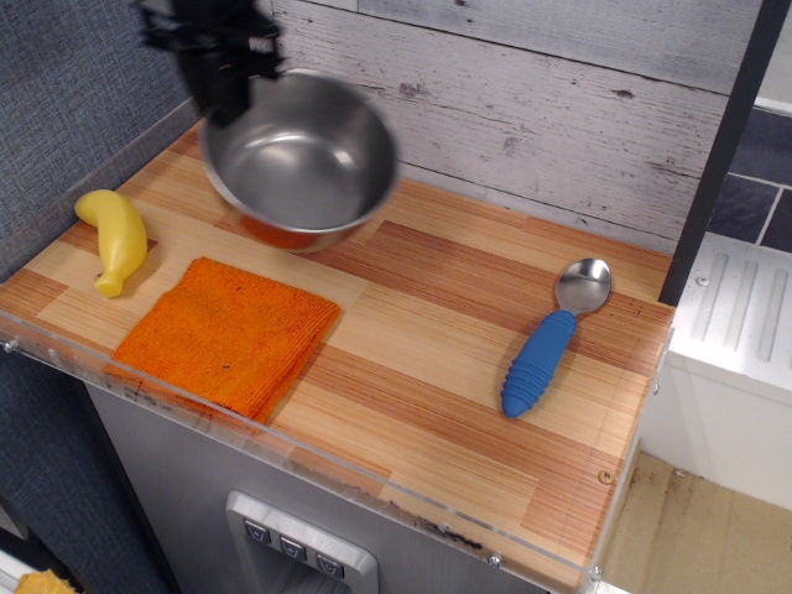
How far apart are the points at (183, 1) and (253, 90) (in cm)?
6.6
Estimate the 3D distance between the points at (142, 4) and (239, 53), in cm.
6.7
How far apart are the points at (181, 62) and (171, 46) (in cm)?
1.0
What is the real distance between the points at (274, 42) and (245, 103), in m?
0.06
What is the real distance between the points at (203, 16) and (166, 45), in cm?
5.2
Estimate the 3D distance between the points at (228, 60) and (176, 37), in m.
0.04
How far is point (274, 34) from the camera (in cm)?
39.5
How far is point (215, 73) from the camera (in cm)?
42.1
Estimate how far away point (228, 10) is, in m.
0.41
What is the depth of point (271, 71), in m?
0.41
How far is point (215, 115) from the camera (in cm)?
46.1
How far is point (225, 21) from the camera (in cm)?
40.7
